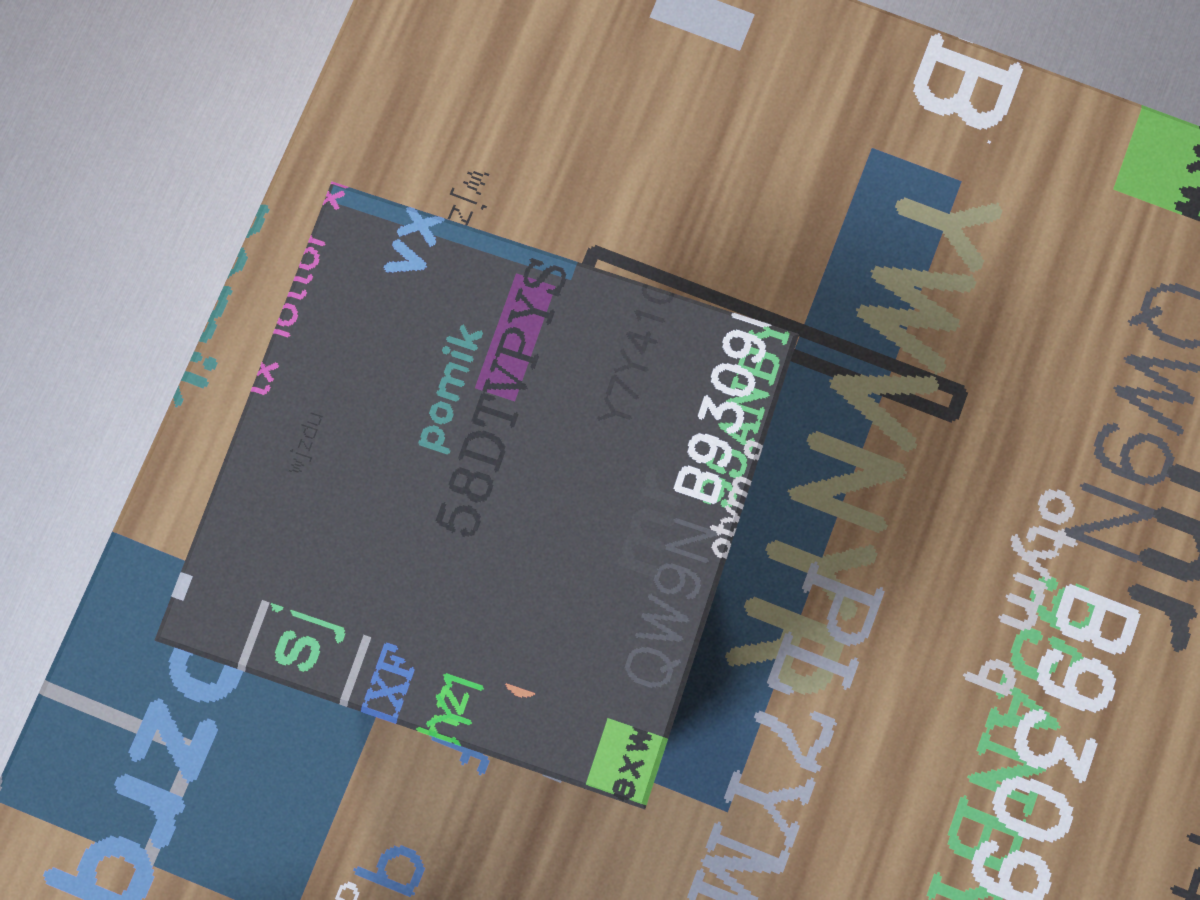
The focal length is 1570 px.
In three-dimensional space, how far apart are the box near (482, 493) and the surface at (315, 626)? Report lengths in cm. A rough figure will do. 3
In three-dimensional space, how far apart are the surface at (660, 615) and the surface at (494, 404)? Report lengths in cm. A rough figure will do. 4
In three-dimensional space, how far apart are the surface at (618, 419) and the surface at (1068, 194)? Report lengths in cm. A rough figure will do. 25
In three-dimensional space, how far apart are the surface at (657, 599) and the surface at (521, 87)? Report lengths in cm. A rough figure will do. 25
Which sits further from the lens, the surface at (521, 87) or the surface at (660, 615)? surface at (521, 87)
